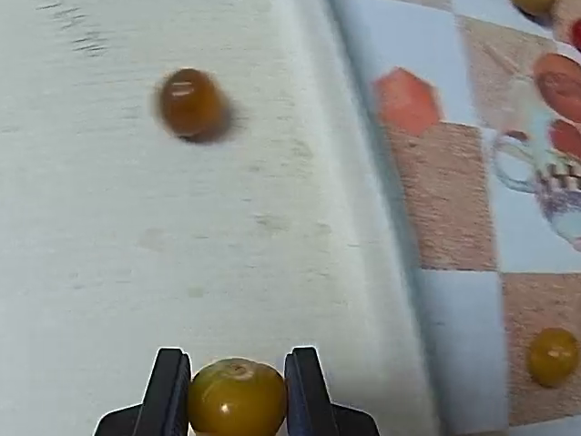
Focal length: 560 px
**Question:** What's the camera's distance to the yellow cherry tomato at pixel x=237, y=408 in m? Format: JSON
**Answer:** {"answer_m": 0.106}

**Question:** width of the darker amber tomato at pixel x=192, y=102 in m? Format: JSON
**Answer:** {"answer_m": 0.024}

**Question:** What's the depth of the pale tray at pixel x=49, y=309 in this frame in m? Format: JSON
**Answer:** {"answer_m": 0.167}

